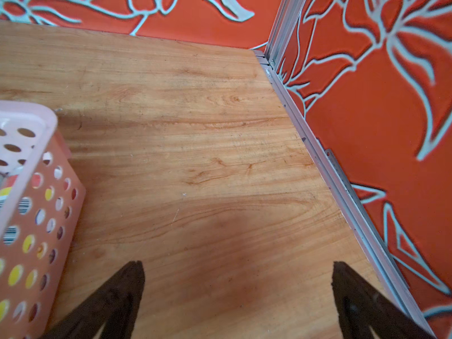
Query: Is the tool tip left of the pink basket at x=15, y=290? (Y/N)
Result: N.
